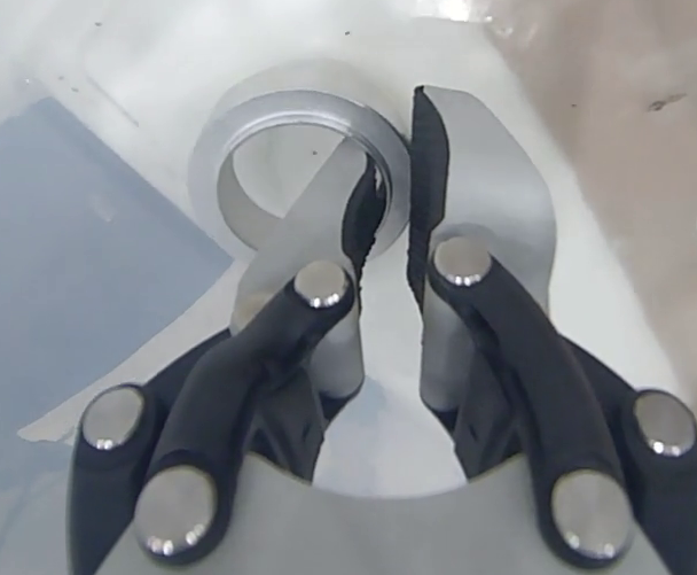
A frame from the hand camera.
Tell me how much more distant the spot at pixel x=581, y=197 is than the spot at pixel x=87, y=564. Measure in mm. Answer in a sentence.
The front-to-back separation from the spot at pixel x=87, y=564 back to the spot at pixel x=581, y=197 is 65 millimeters.

